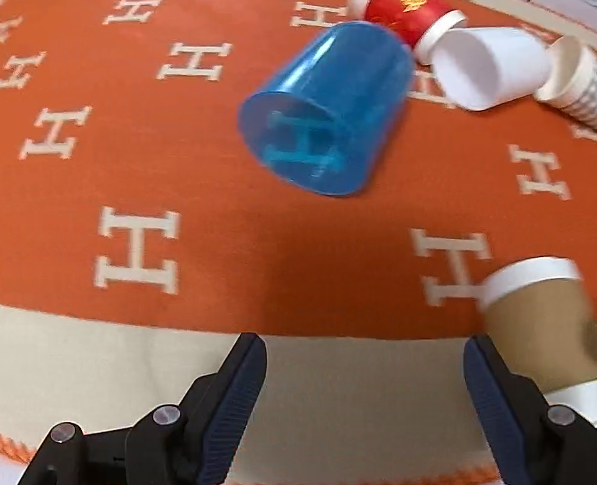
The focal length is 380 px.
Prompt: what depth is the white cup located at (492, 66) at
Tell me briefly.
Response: That's 21.9 centimeters.

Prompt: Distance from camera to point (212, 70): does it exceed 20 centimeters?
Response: Yes

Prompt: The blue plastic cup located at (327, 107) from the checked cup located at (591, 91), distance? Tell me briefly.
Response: They're about 24.6 centimeters apart.

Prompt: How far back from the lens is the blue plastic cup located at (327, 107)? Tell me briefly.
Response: Around 16.4 centimeters.

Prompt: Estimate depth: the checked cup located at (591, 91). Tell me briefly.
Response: Roughly 23.1 centimeters from the viewpoint.

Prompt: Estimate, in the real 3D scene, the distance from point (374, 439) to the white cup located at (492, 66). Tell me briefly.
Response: Around 24.3 centimeters, point to point.

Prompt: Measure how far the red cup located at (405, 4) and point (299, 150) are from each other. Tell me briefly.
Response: Roughly 14.8 centimeters in a straight line.

